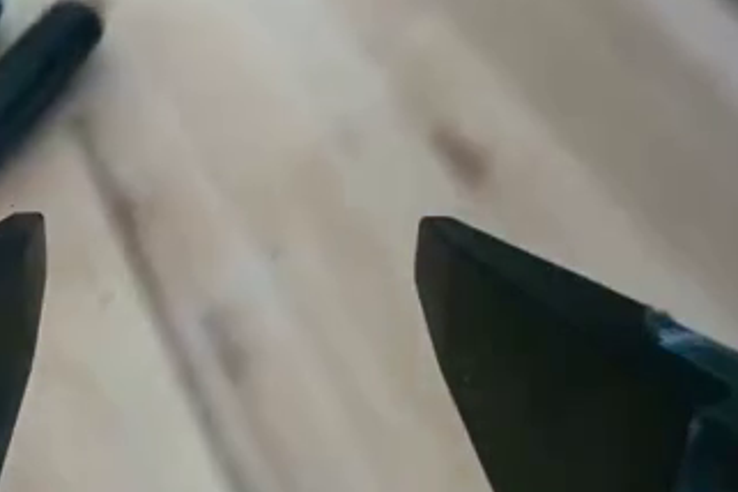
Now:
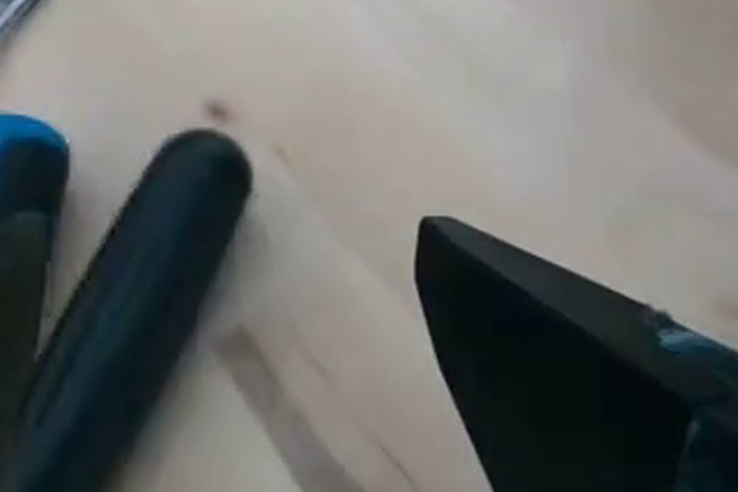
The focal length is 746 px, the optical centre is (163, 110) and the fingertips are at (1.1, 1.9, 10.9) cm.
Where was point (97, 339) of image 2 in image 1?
out of view
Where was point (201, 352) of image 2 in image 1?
[52, 122]
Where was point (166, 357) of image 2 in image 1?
[30, 119]
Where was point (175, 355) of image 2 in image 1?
[35, 119]
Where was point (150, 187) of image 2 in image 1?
[41, 27]
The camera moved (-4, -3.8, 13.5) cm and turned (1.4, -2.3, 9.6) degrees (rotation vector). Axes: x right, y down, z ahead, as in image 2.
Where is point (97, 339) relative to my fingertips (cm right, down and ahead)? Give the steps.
In image 1: out of view, so can't triangulate
Depth by eye ≈ 16.1 cm
Right of the camera = (x − centre x) × depth / focal length = (97 − 163) × 16.1 / 746 = -1.4 cm
Down from the camera = (y − centre y) × depth / focal length = (339 − 110) × 16.1 / 746 = 4.9 cm
Offset = (right, down, depth) − fingertips = (-1.4, 4.9, 16.1) − (1.1, 1.9, 10.9) = (-2.5, 3.0, 5.2) cm
Between the fingers? no
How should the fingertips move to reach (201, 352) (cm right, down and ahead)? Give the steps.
In image 1: (52, 122)
Lens distortion: small
Without the rotation = (52, 122) rotated by (-1.4, 2.3, -9.6) degrees = (87, 156)
Disparity in y = 156 − 352 = -196 px
Pixels from centre = 156 − 110 = 46 px
Depth = (focal length × move down − pixels from centre × move ahead) / disparity = (746 × (-3.8) − 46 × 13.5) / (-196) = (-2834.8 − 621) / (-196) = -3455.8 / (-196) = 17.6 cm
Right of the camera = (x − centre x) × depth / focal length = (201 − 163) × 17.6 / 746 = 0.9 cm
Down from the camera = (y − centre y) × depth / focal length = (352 − 110) × 17.6 / 746 = 5.7 cm
Offset = (right, down, depth) − fingertips = (0.9, 5.7, 17.6) − (1.1, 1.9, 10.9) = (-0.2, 3.8, 6.7) cm
Between the fingers? no
